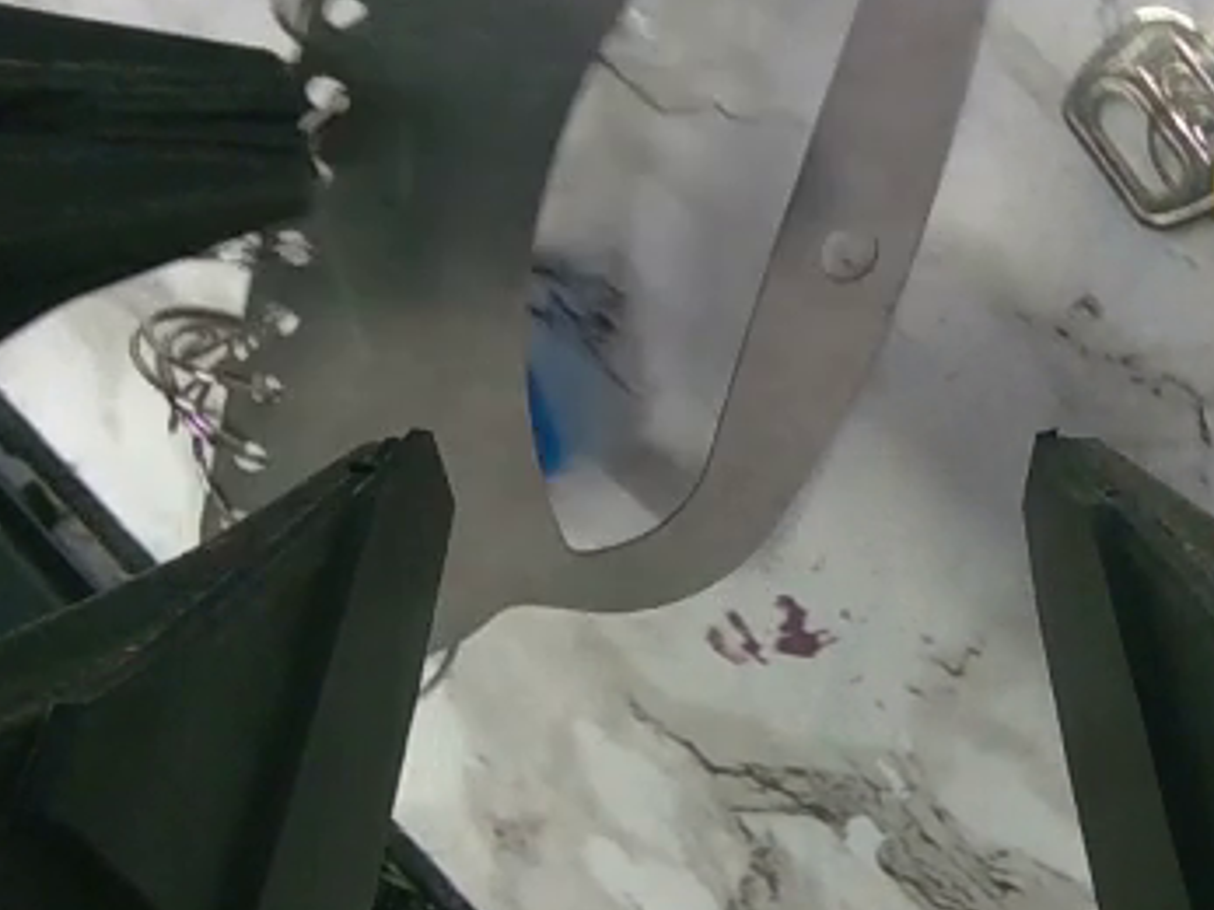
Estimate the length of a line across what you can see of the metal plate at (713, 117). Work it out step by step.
Real size ≈ 8.3 cm
Endpoints: (306, 25), (941, 169)
Apparent size = √((941 − 306)² + (169 − 25)²) = 651 px
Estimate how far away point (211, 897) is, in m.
0.091
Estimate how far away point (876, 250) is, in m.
0.193
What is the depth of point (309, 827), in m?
0.110
